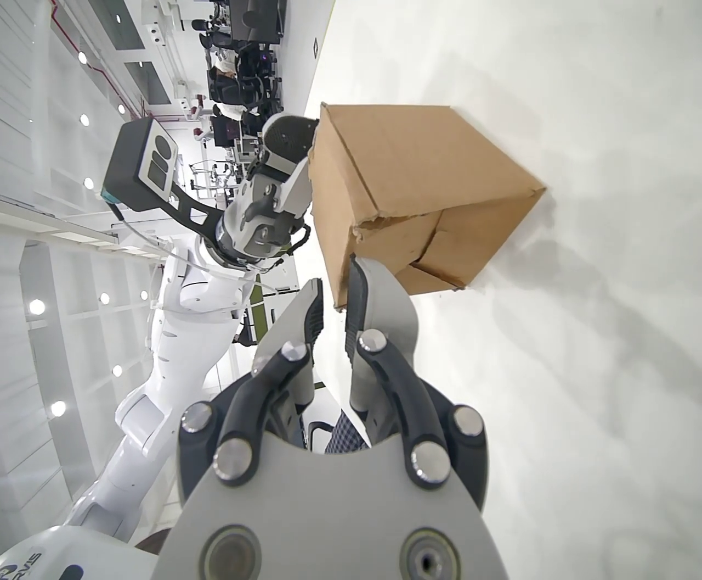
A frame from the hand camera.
Does the spot at pixel <549, 453> lie farther from the camera than the spot at pixel <75, 331>?
Answer: no
Which of the spot at pixel <159, 94> or the spot at pixel <186, 371> is the shorter distance from the camera?
Answer: The spot at pixel <186, 371> is nearer.
Which sits further from the lens, the spot at pixel <437, 402> or the spot at pixel <402, 240>?
Answer: That would be the spot at pixel <402, 240>.
distance from the spot at pixel <437, 402> to the spot at pixel <186, 371>?
Answer: The distance is about 0.359 m.
Find the depth of the spot at pixel <237, 213>.
Answer: Its depth is about 0.234 m.
How distant is the spot at pixel <75, 331> from the spot at pixel <402, 240>?
Answer: Around 5.801 m, point to point.
